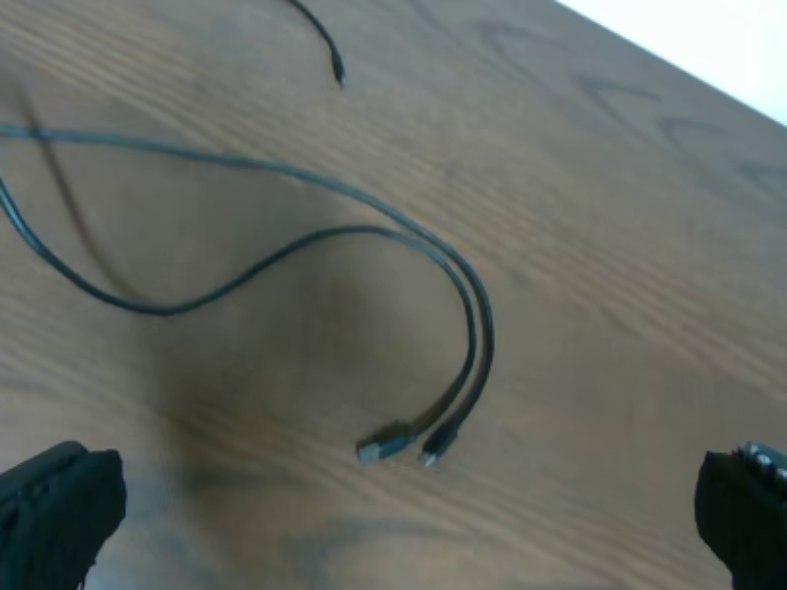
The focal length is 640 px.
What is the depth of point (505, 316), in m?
0.46
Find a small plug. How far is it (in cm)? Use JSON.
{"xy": [391, 440], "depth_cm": 38.0}
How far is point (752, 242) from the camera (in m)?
0.60
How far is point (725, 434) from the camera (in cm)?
48.1
